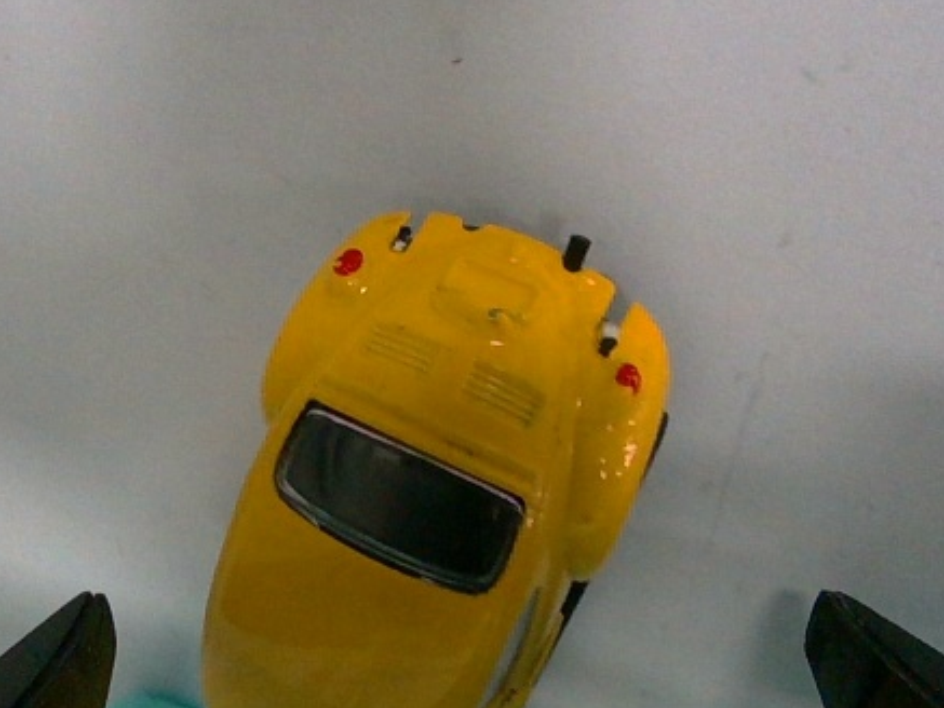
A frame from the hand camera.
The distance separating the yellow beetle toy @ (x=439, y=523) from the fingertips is 25 mm.
